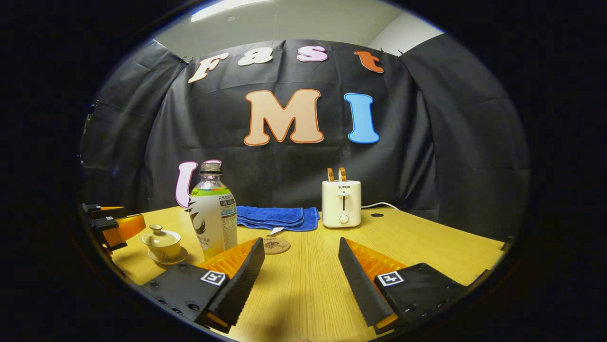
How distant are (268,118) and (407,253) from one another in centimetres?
78.9

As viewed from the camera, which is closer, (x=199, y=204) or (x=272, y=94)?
(x=199, y=204)

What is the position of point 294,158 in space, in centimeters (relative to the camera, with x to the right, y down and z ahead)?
(-4.5, -8.7, 69.3)

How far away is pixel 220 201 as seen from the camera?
0.519ft

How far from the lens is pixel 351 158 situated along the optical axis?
26.96 inches

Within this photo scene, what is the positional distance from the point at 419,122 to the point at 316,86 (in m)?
0.605

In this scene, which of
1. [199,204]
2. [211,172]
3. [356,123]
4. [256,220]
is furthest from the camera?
[356,123]

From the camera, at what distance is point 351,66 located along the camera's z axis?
2.199 ft

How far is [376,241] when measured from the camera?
33.5 cm

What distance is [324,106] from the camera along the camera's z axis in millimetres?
678

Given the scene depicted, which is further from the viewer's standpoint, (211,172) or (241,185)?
(241,185)

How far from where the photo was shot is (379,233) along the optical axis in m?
0.380

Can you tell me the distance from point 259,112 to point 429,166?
0.933 metres

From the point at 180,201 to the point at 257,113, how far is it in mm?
700

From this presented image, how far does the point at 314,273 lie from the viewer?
22.3 centimetres

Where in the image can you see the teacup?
(162,241)

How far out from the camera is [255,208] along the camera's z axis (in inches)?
24.53

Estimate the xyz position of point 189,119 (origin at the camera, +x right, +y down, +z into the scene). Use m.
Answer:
(-0.713, -0.389, 0.685)
